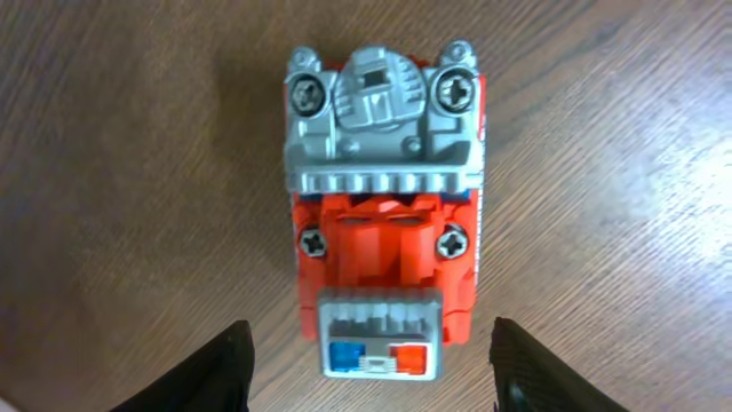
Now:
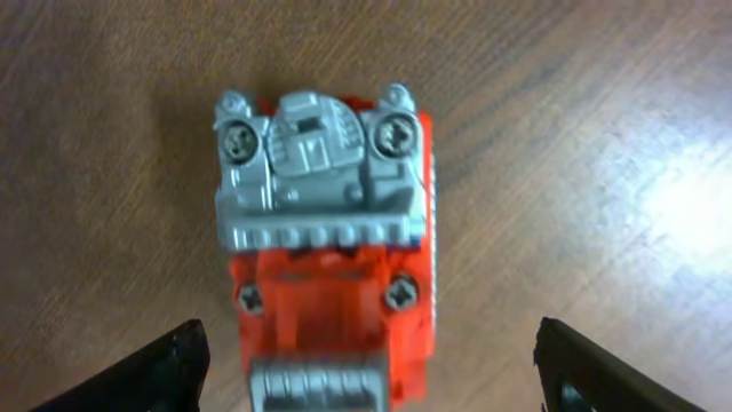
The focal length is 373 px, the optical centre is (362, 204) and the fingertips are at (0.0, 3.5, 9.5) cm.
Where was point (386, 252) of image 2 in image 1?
[440, 202]
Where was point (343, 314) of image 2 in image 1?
[400, 256]
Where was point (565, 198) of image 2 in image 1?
[612, 165]
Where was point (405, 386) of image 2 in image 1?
[451, 333]
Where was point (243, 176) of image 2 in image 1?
[309, 128]
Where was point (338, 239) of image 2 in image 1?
[398, 187]
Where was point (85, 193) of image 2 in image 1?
[151, 150]
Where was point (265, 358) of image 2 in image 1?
[332, 290]
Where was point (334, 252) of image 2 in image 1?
[392, 200]
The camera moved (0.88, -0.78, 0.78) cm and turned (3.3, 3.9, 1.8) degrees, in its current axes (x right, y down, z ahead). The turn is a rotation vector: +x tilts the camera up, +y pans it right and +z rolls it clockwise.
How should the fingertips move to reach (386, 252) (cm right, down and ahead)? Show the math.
Match in image 1: (440, 202)
Lens distortion: small
Without the rotation = (440, 202) rotated by (-3.3, -3.9, -1.8) degrees = (414, 221)
Shift in y = 221 - 252 = -31 px
Pixels from centre = 221 - 204 = 17 px
Depth = (focal length * move down - pixels from centre * move ahead) / shift = (373 * (-0.78) - 17 * 0.78) / (-31) = (-290.94 - 13.26) / (-31) = -304.2 / (-31) = 9.8 cm
Right of the camera = (x - centre x) * depth / focal length = (386 - 362) * 9.8 / 373 = 0.6 cm
Down from the camera = (y - centre y) * depth / focal length = (252 - 204) * 9.8 / 373 = 1.3 cm
Offset = (right, down, depth) - fingertips = (0.6, 1.3, 9.8) - (0.0, 3.5, 9.5) = (0.6, -2.2, 0.3) cm
Between the fingers? no
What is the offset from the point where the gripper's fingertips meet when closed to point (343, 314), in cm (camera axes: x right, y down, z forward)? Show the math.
Match in image 1: (400, 256)
Lens distortion: small
Without the rotation = (400, 256) rotated by (-3.3, -3.9, -1.8) degrees = (377, 277)
Shift in y = 277 - 314 = -37 px
Pixels from centre = 277 - 204 = 73 px
Depth = (focal length * move down - pixels from centre * move ahead) / shift = (373 * (-0.78) - 73 * 0.78) / (-37) = (-290.94 - 56.94) / (-37) = -347.88 / (-37) = 9.4 cm
Right of the camera = (x - centre x) * depth / focal length = (343 - 362) * 9.4 / 373 = -0.5 cm
Down from the camera = (y - centre y) * depth / focal length = (314 - 204) * 9.4 / 373 = 2.8 cm
Offset = (right, down, depth) - fingertips = (-0.5, 2.8, 9.4) - (0.0, 3.5, 9.5) = (-0.5, -0.7, -0.1) cm
Between the fingers? yes
